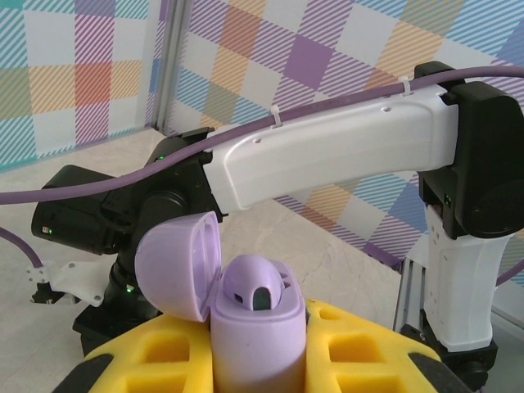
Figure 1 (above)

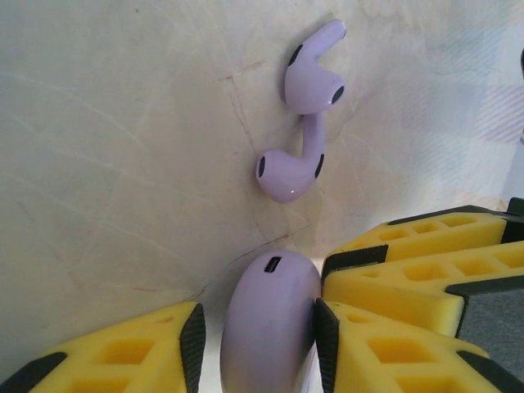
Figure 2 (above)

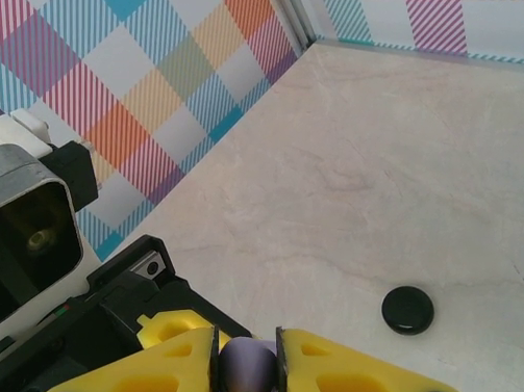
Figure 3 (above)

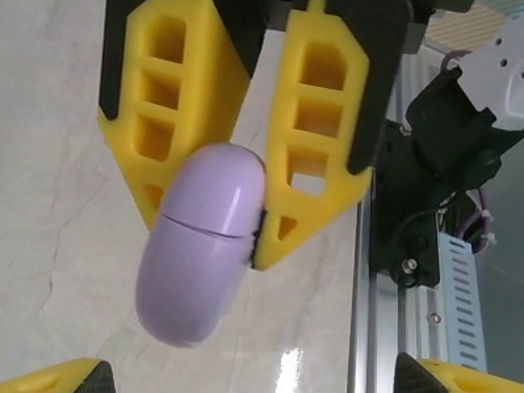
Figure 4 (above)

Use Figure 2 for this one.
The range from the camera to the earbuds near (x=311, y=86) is 86 millimeters.
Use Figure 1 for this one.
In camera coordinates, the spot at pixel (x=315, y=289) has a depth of 572 millimeters.
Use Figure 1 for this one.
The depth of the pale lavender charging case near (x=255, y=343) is 58 millimeters.
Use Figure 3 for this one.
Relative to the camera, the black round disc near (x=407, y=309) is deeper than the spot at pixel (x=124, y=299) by 267 millimeters.
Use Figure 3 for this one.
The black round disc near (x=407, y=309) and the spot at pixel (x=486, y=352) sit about 73 millimeters from each other.
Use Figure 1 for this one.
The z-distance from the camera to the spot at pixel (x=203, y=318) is 64 millimeters.
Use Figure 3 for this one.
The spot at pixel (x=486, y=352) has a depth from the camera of 374 millimeters.
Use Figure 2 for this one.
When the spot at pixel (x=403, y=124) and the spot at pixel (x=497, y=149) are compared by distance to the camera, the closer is the spot at pixel (x=403, y=124).
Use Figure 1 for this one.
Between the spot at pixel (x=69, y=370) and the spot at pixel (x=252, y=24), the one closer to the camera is the spot at pixel (x=69, y=370).
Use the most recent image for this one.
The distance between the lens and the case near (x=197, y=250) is 104 millimeters.
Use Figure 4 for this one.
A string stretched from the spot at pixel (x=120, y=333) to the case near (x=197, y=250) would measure 286 millimeters.
